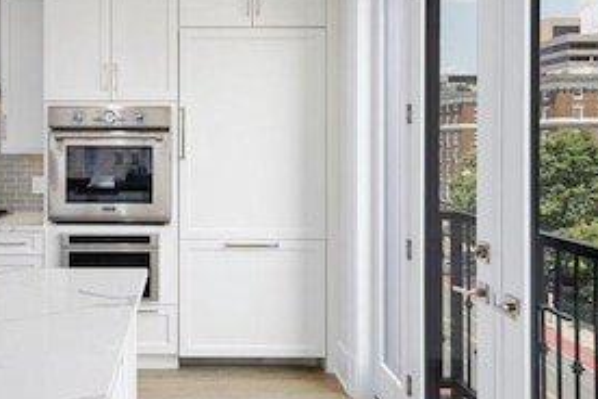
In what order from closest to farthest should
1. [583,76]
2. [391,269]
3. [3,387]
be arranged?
[3,387] < [583,76] < [391,269]

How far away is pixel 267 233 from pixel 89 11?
1.64m

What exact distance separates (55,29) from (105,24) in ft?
0.96

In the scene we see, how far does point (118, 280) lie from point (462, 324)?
1266mm

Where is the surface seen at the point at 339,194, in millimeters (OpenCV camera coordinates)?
(207, -41, 4121)

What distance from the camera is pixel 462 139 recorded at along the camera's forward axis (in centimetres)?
258

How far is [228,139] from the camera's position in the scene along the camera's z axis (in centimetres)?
404

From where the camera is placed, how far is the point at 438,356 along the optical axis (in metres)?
2.95

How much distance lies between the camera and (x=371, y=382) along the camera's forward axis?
152 inches

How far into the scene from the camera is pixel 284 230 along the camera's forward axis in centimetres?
413

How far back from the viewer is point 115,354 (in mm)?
1573

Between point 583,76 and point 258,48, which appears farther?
point 258,48

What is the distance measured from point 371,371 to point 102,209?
1.71 m

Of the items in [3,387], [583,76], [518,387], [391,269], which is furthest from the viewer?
[391,269]

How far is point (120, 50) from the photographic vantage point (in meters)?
3.87

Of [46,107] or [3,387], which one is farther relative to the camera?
[46,107]

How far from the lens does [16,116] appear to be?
404 centimetres

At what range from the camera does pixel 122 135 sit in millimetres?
3912

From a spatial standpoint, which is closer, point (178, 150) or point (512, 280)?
point (512, 280)

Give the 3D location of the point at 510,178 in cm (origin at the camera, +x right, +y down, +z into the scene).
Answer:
(58, -7, 212)

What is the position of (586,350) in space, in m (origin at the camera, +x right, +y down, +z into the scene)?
(0.68, 0.36, 1.89)

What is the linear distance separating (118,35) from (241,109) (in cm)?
83

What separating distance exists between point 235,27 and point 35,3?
4.11ft
